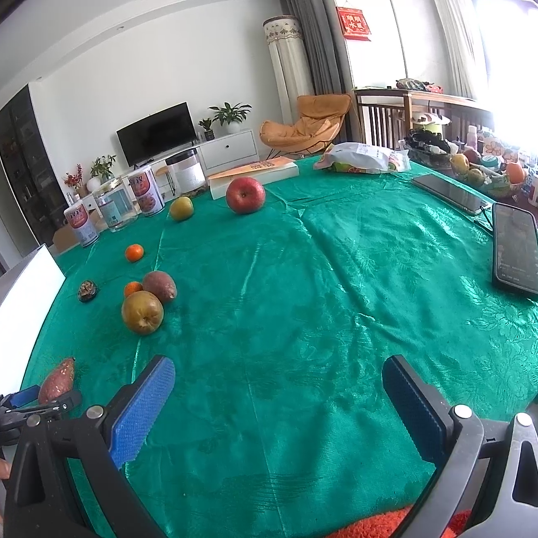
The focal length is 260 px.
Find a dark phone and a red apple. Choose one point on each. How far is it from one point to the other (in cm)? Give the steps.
Dark phone: pixel (444, 189), depth ≈ 38.1 cm
Red apple: pixel (246, 195), depth ≈ 40.9 cm
Difference across the image ≈ 36.6 cm
Depth difference = 40.9 - 38.1 = 2.8 cm
Straight-line distance = √(difference across the image² + depth difference²) = √(36.6² + 2.8²) = 36.7 cm
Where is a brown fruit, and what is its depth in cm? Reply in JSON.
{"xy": [140, 309], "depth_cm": 24.1}
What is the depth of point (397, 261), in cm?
27.3
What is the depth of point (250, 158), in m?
2.63
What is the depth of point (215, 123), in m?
2.40
